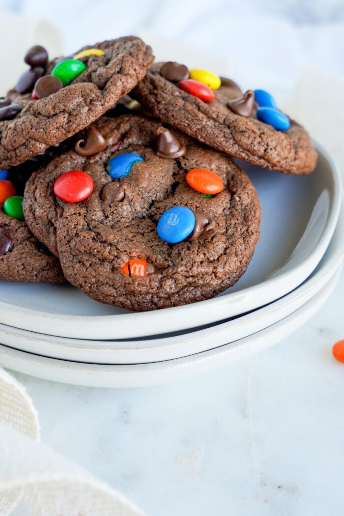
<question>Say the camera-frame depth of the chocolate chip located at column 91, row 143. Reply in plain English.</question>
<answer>From where the picture was taken, the chocolate chip located at column 91, row 143 is about 26.2 cm away.</answer>
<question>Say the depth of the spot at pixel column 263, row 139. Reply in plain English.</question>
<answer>From where the picture was taken, the spot at pixel column 263, row 139 is about 26.7 cm away.</answer>
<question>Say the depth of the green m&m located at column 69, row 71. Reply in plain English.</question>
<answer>From where the picture was taken, the green m&m located at column 69, row 71 is about 26.3 cm away.</answer>
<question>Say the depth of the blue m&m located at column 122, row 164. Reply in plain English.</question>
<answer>From where the picture was taken, the blue m&m located at column 122, row 164 is about 26.1 cm away.</answer>
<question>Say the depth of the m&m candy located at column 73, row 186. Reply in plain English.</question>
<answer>From where the picture was taken, the m&m candy located at column 73, row 186 is about 25.2 cm away.</answer>
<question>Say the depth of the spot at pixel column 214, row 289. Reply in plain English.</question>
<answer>From where the picture was taken, the spot at pixel column 214, row 289 is about 24.4 cm away.</answer>
